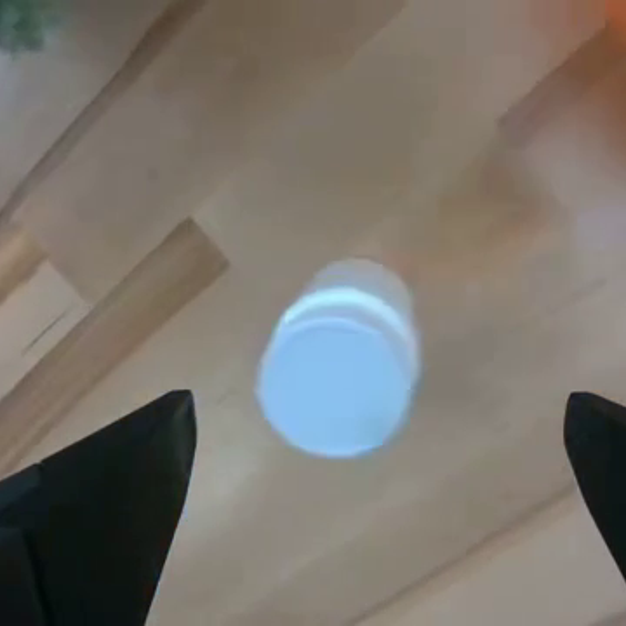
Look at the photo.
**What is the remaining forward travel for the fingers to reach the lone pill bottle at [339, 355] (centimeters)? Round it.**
2 centimeters.

